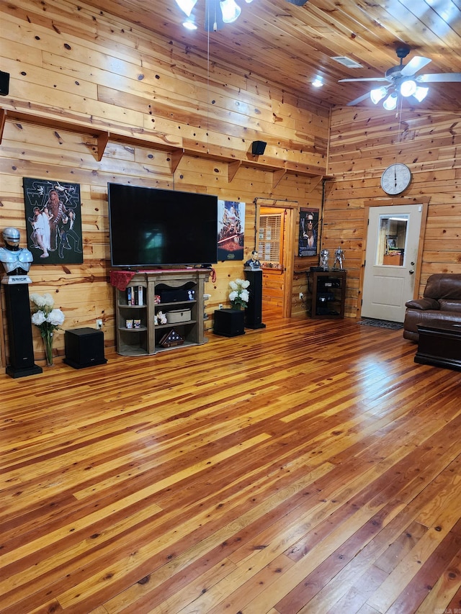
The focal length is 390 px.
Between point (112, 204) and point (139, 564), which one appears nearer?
point (139, 564)

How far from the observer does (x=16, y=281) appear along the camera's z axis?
393cm

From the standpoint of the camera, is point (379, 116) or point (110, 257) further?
point (379, 116)

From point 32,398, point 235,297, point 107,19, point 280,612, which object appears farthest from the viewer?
point 235,297

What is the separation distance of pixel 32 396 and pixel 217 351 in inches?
89.5

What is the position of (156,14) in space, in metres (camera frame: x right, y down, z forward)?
(-0.82, -3.24, 4.34)

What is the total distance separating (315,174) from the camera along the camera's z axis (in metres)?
7.19

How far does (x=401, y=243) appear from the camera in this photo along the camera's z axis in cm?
679

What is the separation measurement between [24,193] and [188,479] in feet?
11.2

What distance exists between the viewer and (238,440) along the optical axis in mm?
2791

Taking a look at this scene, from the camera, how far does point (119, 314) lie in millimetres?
4875

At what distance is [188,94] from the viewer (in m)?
5.33

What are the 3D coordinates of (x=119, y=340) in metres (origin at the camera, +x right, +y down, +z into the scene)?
(-1.39, 0.42, 4.92)

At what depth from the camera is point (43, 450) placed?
263 centimetres

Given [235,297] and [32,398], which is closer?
[32,398]

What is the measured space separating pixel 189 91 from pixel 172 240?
2.07 metres

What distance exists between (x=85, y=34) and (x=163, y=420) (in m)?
4.19

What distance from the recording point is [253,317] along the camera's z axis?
6473mm

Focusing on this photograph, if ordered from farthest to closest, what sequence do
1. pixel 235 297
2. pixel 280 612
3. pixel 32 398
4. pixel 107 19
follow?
1. pixel 235 297
2. pixel 107 19
3. pixel 32 398
4. pixel 280 612

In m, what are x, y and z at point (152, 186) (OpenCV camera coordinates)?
(-1.03, -1.60, 5.20)

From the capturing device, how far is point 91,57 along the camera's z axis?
14.4 ft

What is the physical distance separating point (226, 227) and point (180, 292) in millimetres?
1576

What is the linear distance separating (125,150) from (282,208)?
3.19m
